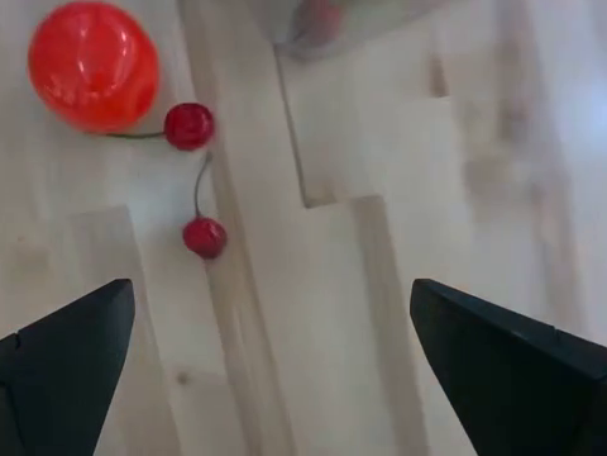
* **vertical TCP jog to the red toy fruit at x=91, y=50 in wrist frame:** 64 mm up
* **the red toy fruit at x=91, y=50 lateral position vs fingertips:** 72 mm to the left
